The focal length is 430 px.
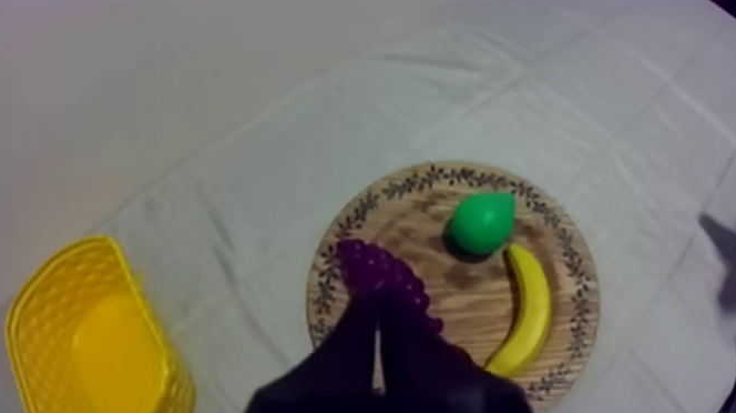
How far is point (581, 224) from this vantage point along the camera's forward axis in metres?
0.485

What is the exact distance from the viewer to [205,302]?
0.473 metres

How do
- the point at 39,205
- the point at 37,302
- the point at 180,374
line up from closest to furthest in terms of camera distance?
1. the point at 180,374
2. the point at 37,302
3. the point at 39,205

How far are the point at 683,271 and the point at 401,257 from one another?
37.1 centimetres

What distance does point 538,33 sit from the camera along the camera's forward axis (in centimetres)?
67.3

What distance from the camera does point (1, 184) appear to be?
39.6cm

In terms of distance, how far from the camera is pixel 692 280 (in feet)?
1.407

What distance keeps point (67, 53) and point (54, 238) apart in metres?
0.278

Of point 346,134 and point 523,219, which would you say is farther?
point 346,134

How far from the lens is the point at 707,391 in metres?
0.356

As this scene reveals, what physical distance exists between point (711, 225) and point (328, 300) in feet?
1.749

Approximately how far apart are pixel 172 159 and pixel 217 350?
0.930 ft

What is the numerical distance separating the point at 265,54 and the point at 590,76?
511 mm

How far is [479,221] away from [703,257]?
13.31 inches

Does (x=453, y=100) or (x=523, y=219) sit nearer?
(x=523, y=219)

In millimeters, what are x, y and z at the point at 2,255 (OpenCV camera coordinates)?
(-524, 70, 446)

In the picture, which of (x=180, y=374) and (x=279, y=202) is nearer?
(x=180, y=374)

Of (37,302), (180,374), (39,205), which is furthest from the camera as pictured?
(39,205)

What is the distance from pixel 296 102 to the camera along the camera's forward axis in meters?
0.618

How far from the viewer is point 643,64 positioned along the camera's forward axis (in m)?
0.627

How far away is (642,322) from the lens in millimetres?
414

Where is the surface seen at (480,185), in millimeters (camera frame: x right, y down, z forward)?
(137, -25, 513)

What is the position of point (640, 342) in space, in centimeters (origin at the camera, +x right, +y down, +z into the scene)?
(31.3, 15.6, 40.3)
